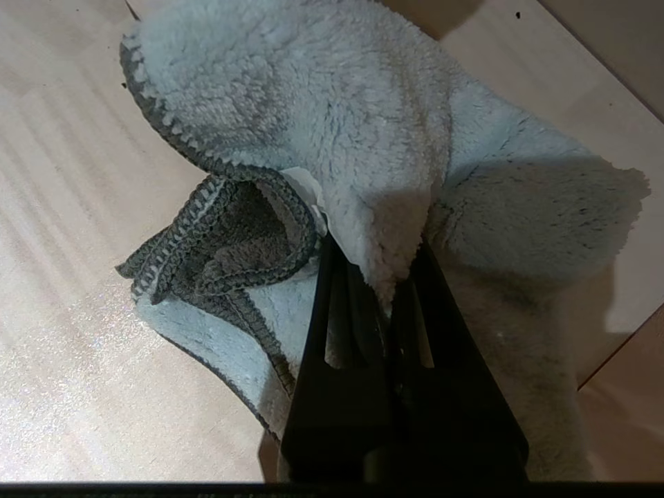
[request] What's the camera's distance to point (467,292), in millimetres?
[reply] about 133 mm
[request] What's the range from the camera to point (248,265), in millimetres?
[reply] about 136 mm
[request] camera to point (5,333) distance pls
[millimetres]
[reply] about 162 mm
[request] I'm wondering how far the tabletop at pixel (1,207) is from point (467,292). [millimetres]
[reply] about 171 mm
[request] Now find how far point (180,395) is from point (5,333). [millimetres]
[reply] about 68 mm
[request] How far do you reckon point (240,458) is from point (114,333), in millimetres?
[reply] about 63 mm
[request] How much is the distance from point (651,471) to point (248,265), in millimetres?
[reply] about 145 mm
[request] How far into the scene is point (114,333), counting from the camera, in millimetres?
[reply] about 161 mm
